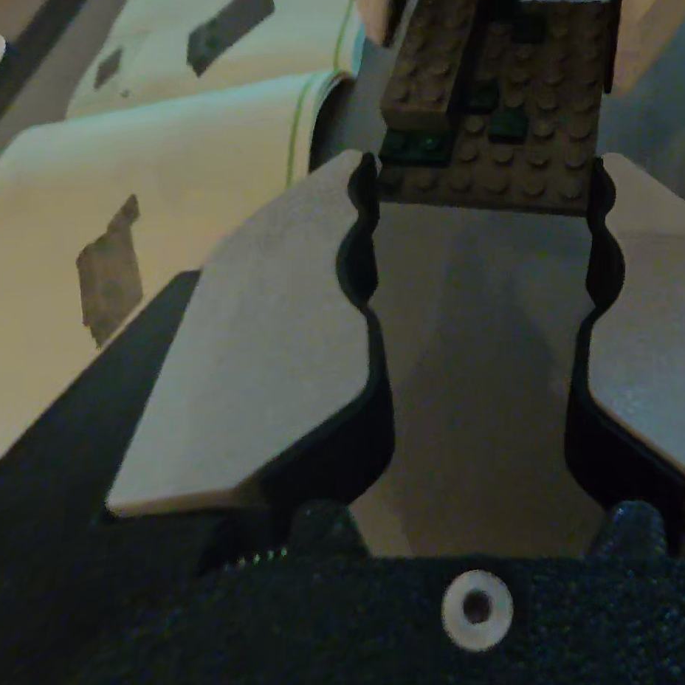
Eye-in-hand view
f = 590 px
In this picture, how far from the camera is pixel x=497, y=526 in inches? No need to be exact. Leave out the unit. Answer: 7
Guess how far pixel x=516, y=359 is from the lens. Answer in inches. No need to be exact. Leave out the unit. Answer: 7
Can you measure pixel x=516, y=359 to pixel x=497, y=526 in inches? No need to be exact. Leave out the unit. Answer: 2
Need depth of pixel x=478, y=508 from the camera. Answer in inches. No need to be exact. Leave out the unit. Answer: 7
